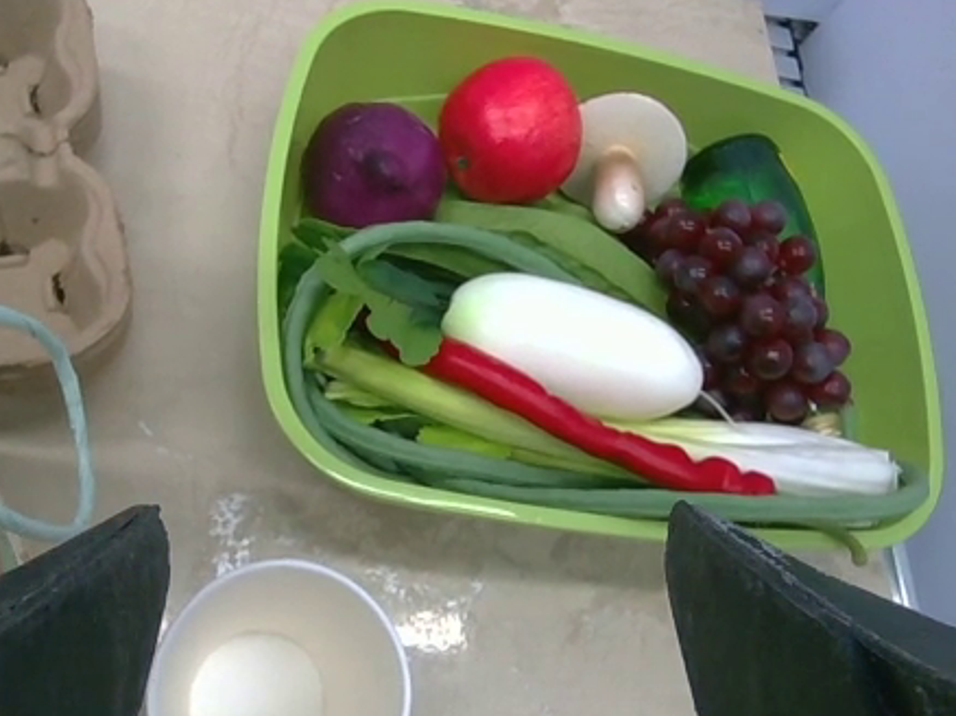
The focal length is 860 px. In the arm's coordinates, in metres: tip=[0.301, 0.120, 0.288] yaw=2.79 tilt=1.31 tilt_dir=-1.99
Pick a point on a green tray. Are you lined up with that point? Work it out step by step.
Green tray: pixel (378, 49)
Where the gripper would land if lowered vertically: (283, 696)
Error right in the image ≈ 0.022 m
Error up in the image ≈ 0.327 m
Image right, in the arm's axes = (cos(yaw), sin(yaw)) = (cos(2.79), sin(2.79)) = (-0.939, 0.344)
Image up, in the arm's axes = (-sin(yaw), cos(yaw)) = (-0.344, -0.939)
Move = error right · image right + error up · image up = 0.022 · (-0.939, 0.344) + 0.327 · (-0.344, -0.939) = (-0.133, -0.299) m
Goal = tip + move = (0.301, 0.120) + (-0.133, -0.299) = (0.168, -0.179) m
Length of the move = √((-0.133)² + (-0.299)²) = 0.327 m
Lined up (within 0.02 m)? 0.327 ≥ 0.02, so no
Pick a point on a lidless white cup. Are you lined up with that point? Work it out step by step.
Lidless white cup: pixel (278, 703)
Where the gripper would land if lowered vertically: (283, 696)
Error right in the image ≈ -0.002 m
Error up in the image ≈ -0.003 m
Image right, in the arm's axes = (cos(yaw), sin(yaw)) = (cos(2.79), sin(2.79)) = (-0.939, 0.344)
Image up, in the arm's axes = (-sin(yaw), cos(yaw)) = (-0.344, -0.939)
Move = error right · image right + error up · image up = -0.002 · (-0.939, 0.344) + (-0.003) · (-0.344, -0.939) = (0.003, 0.002) m
Goal = tip + move = (0.301, 0.120) + (0.003, 0.002) = (0.304, 0.122) m
Length of the move = √(0.003² + 0.002²) = 0.004 m
Lined up (within 0.02 m)? 0.004 < 0.02, so yes
